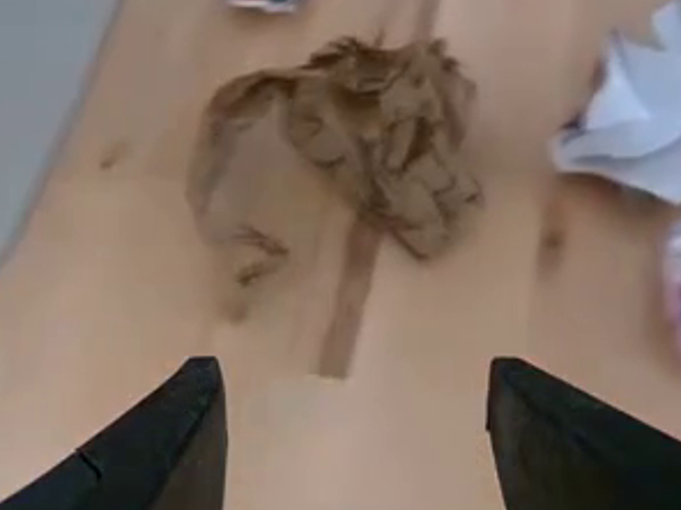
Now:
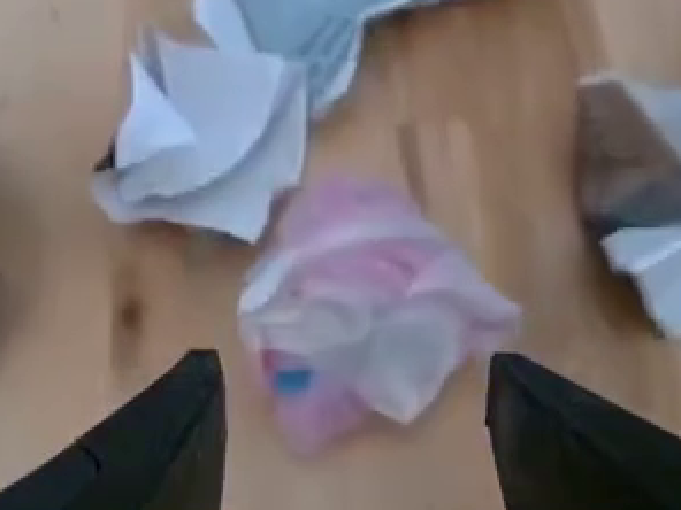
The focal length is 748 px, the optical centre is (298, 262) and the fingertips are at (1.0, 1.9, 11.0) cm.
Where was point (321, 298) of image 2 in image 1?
out of view
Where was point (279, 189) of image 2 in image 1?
out of view
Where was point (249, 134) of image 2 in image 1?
out of view
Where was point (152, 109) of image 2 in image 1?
[620, 89]
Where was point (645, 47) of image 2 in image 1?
out of view
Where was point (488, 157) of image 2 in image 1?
out of view
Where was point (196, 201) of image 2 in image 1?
[632, 165]
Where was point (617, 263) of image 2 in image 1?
out of view
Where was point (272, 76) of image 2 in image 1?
out of view
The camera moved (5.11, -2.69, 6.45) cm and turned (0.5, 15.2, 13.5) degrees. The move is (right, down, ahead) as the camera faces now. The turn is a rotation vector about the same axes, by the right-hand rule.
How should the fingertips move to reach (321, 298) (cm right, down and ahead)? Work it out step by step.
Same point in image 1: out of view, so can't triangulate
Depth by eye ≈ 13.9 cm
Right of the camera = (x - centre x) × depth / focal length = (321 - 298) × 13.9 / 748 = 0.4 cm
Down from the camera = (y - centre y) × depth / focal length = (298 - 262) × 13.9 / 748 = 0.7 cm
From the fingertips = (right, down, depth) - fingertips = (0.4, 0.7, 13.9) - (1.0, 1.9, 11.0) = (-0.6, -1.2, 2.9) cm
Would closing now pinch that exact spot? no
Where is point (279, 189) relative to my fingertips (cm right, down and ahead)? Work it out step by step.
Same point in image 1: out of view, so can't triangulate
Depth by eye ≈ 17.2 cm
Right of the camera = (x - centre x) × depth / focal length = (279 - 298) × 17.2 / 748 = -0.4 cm
Down from the camera = (y - centre y) × depth / focal length = (189 - 262) × 17.2 / 748 = -1.7 cm
From the fingertips = (right, down, depth) - fingertips = (-0.4, -1.7, 17.2) - (1.0, 1.9, 11.0) = (-1.4, -3.6, 6.2) cm
Would closing now pinch that exact spot? no
